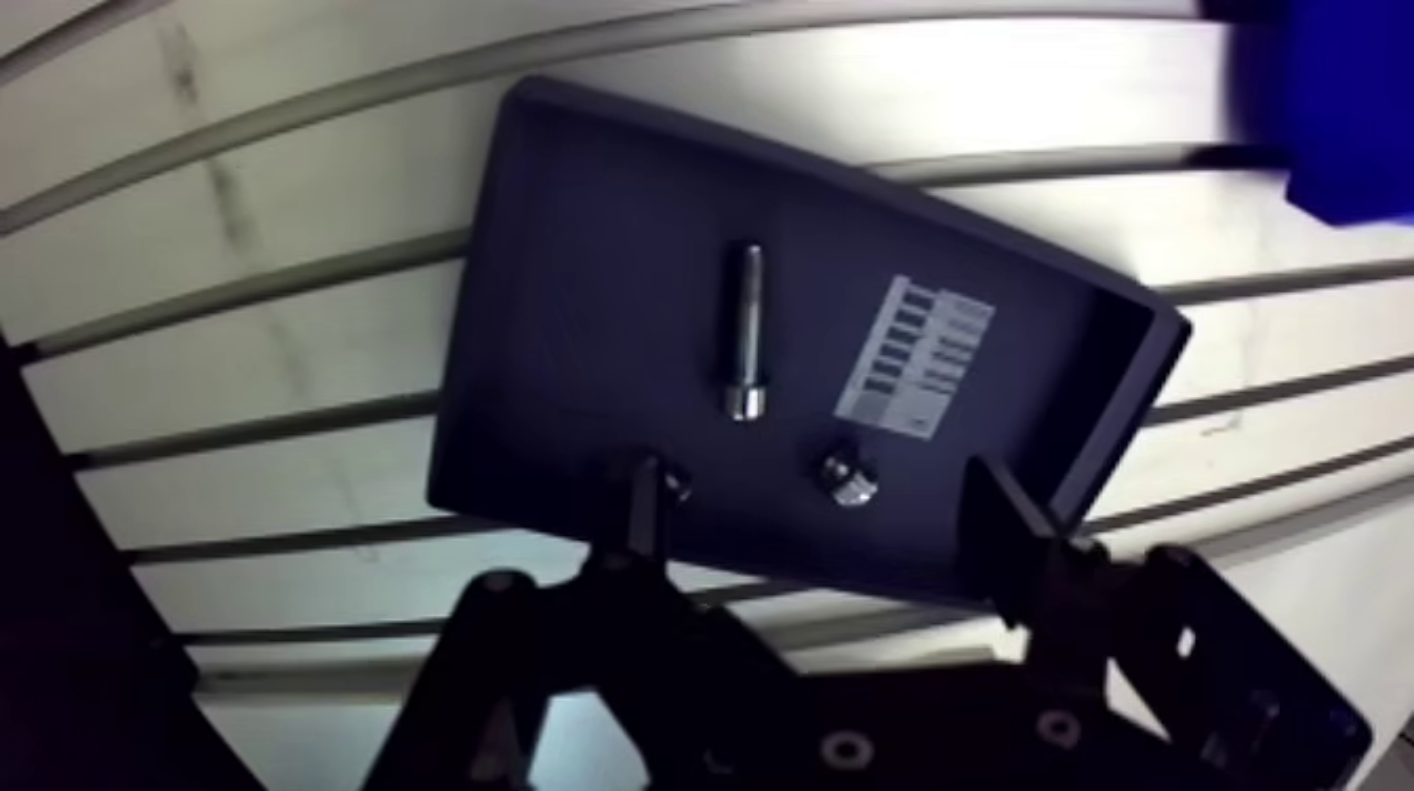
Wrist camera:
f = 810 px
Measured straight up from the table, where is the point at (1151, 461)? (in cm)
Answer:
0.0 cm
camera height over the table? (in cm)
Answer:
21.8 cm
